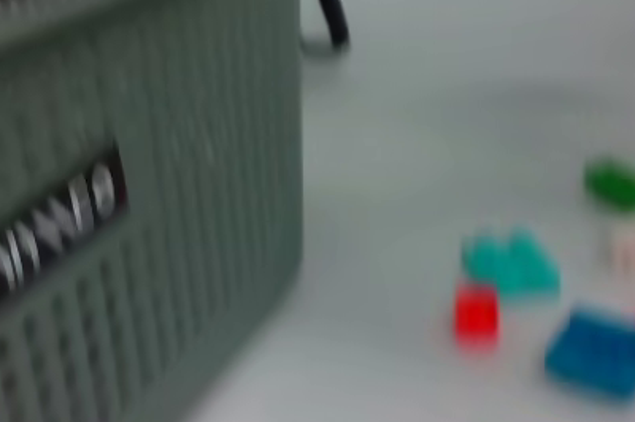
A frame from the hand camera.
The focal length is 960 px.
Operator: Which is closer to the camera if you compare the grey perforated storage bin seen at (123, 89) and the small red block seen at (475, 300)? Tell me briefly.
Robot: That would be the grey perforated storage bin.
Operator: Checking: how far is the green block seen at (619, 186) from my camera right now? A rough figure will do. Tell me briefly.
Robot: It's roughly 45 cm from the lens.
